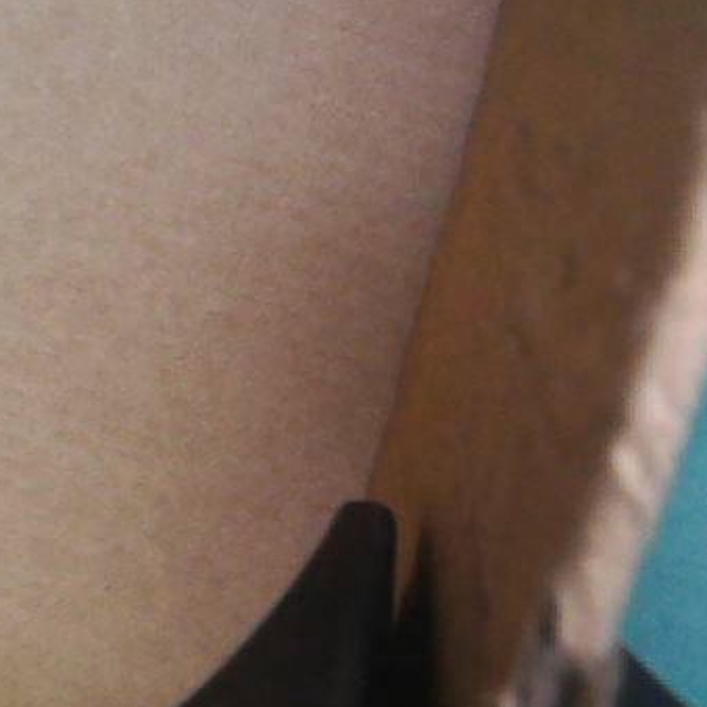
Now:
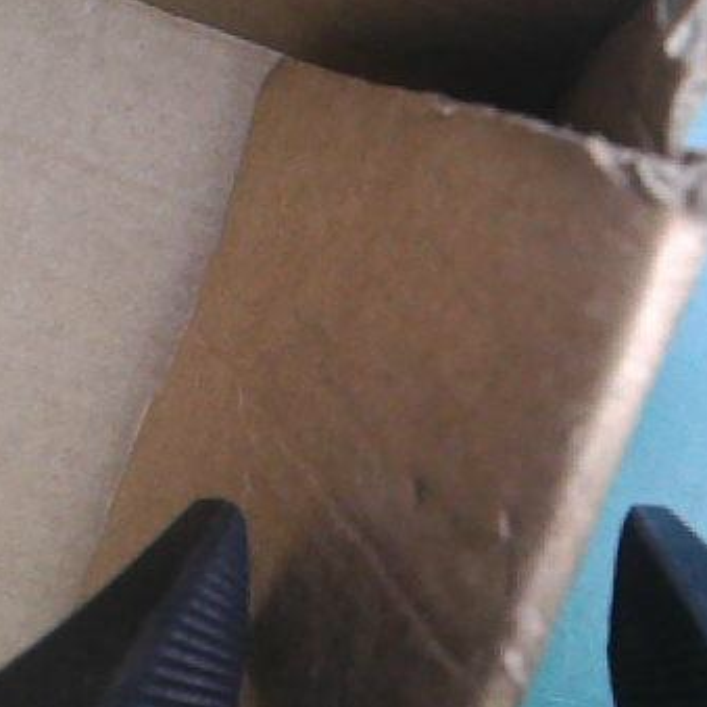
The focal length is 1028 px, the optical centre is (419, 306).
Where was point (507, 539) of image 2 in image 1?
moved
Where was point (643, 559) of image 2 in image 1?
on the gripper
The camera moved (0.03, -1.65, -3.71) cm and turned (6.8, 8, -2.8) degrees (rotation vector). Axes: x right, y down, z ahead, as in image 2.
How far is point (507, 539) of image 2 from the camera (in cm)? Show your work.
In image 1: it moved, so can't triangulate
Depth by eye ~ 8.8 cm
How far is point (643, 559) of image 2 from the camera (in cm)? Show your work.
In image 1: it moves with the camera, so can't triangulate
Depth by eye ~ 10.6 cm
